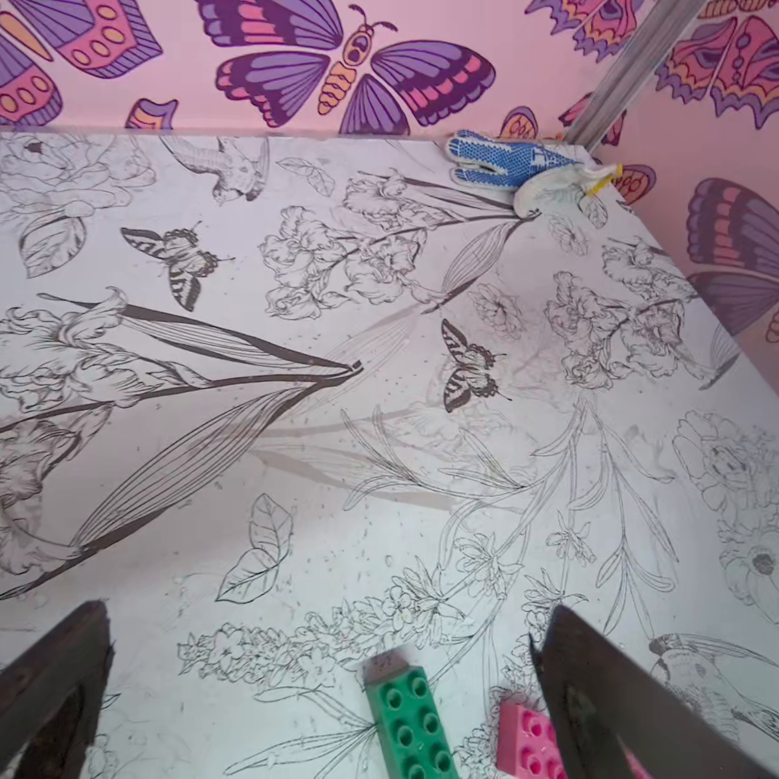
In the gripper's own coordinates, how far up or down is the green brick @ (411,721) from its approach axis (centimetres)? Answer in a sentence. In the end effector's frame, the vertical correction needed to align with the green brick @ (411,721) is 17.3 centimetres down.
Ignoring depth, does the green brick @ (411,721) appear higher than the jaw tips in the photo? No.
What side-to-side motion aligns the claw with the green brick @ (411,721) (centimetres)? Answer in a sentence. The side offset from the fingertips to the green brick @ (411,721) works out to 4.6 centimetres right.
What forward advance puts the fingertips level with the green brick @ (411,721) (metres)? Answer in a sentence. Along the tool axis, the green brick @ (411,721) sits beyond the tool tip by 0.071 metres.
